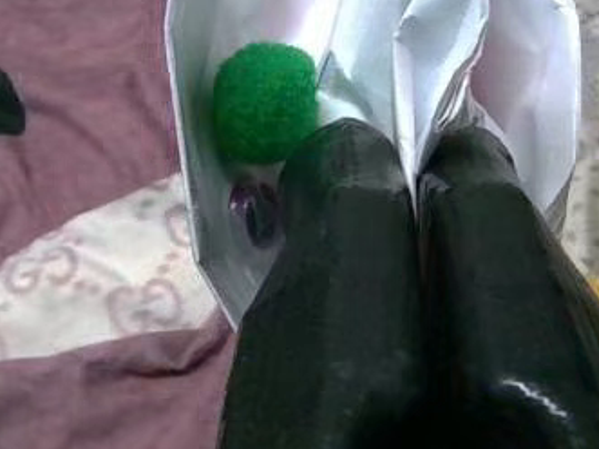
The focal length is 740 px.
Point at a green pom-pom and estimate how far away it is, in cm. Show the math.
Location: (265, 85)
Edges: (265, 42), (265, 163)
Span in the image = 163 − 42 = 121 px
Physical span ≈ 1.7 cm
Distance from the camera = focal length × physical span ÷ span in the image = 740 × 1.7 ÷ 121 = 10.4 cm
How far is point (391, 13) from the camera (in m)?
0.101
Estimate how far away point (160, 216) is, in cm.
42.8
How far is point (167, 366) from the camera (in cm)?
36.2
